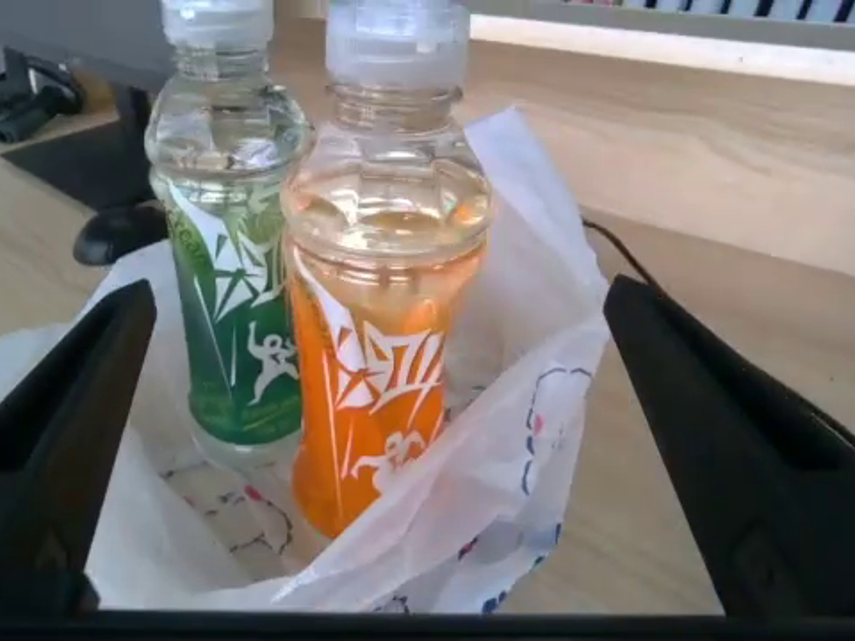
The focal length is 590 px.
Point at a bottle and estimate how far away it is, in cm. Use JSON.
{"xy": [385, 196], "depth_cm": 15.8}
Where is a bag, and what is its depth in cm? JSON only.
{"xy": [207, 545], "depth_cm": 25.2}
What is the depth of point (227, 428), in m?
0.28
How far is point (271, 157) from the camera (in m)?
0.21
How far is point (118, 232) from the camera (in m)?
0.48
